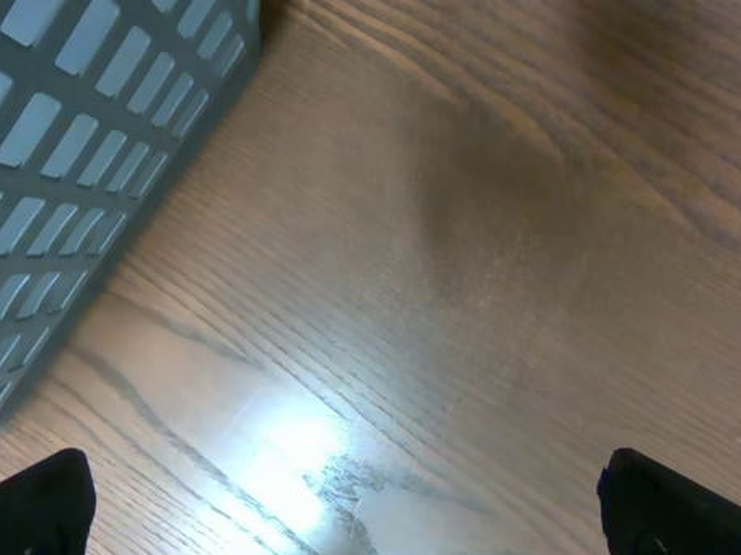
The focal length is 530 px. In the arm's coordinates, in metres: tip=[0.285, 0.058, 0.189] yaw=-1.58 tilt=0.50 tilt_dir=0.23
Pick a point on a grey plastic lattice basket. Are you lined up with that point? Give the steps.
Grey plastic lattice basket: pixel (20, 113)
Spot straight below the gripper: (385, 366)
Error right in the image ≈ -0.108 m
Error up in the image ≈ 0.090 m
Image right, in the arm's axes = (cos(yaw), sin(yaw)) = (cos(-1.58), sin(-1.58)) = (-0.009, -1.000)
Image up, in the arm's axes = (-sin(yaw), cos(yaw)) = (1.000, -0.009)
Move = error right * image right + error up * image up = -0.108 * (-0.009, -1.000) + 0.090 * (1.000, -0.009) = (0.091, 0.107) m
Target = tip + move = (0.285, 0.058) + (0.091, 0.107) = (0.376, 0.165) m
Distance to move = sqrt(0.091^2 + 0.107^2) = 0.140 m
Lined up (within 0.02 m)? 0.140 >= 0.02, so no
